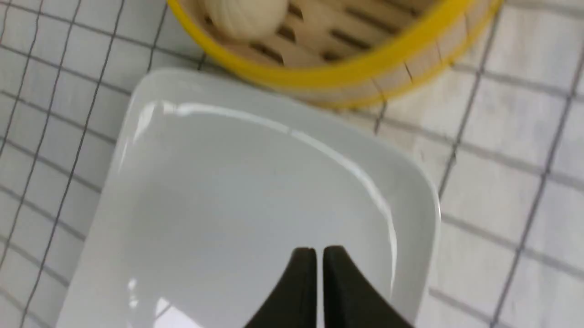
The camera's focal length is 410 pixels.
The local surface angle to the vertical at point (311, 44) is 83°.
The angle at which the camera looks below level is 65°.
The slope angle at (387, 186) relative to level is 29°.
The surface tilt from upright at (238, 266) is 89°.
